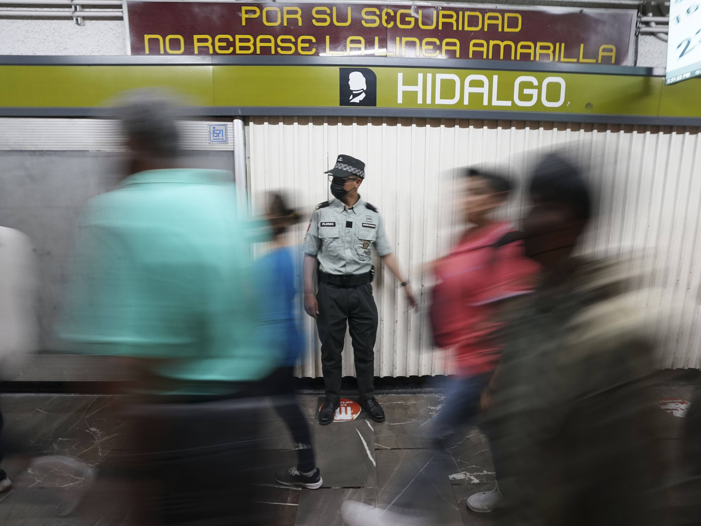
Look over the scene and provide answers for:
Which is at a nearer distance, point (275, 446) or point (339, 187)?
point (275, 446)

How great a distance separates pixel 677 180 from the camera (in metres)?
3.60

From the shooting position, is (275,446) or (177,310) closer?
(177,310)

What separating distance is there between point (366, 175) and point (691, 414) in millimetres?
2605

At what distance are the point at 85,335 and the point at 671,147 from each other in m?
4.59

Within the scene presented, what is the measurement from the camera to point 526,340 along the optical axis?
3.33ft

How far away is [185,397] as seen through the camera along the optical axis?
116 centimetres

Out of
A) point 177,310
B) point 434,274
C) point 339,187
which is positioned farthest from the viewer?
point 339,187

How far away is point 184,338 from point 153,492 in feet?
1.65

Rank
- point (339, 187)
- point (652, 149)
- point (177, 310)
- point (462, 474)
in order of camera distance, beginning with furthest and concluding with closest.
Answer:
point (652, 149)
point (339, 187)
point (462, 474)
point (177, 310)

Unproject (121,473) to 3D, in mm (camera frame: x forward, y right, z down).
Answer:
(1216, -722, 664)

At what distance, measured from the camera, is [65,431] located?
2978mm

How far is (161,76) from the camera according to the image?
3.13m

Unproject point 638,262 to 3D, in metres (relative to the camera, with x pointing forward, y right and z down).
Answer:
(0.86, 0.64, 0.00)

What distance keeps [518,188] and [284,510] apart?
311 centimetres

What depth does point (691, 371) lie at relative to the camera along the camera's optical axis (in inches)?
155

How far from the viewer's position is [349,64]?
3.14 metres

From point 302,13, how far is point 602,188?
3.00 metres

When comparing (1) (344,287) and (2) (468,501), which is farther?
(1) (344,287)

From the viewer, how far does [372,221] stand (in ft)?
10.0

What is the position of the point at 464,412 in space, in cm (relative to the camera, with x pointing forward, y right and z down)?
(204, 60, 79)

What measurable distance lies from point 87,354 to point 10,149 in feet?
10.9

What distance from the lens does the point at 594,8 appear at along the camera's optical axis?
3.42 m
